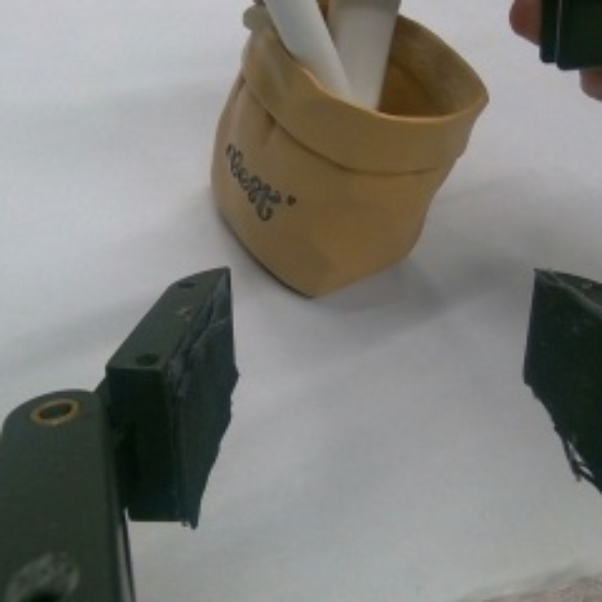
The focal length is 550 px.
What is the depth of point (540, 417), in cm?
19.2
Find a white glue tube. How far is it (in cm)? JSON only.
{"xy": [359, 53], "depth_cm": 17.1}
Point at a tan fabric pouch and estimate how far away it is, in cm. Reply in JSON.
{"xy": [332, 169], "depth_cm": 15.7}
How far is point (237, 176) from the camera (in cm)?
18.6
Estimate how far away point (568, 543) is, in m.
0.16
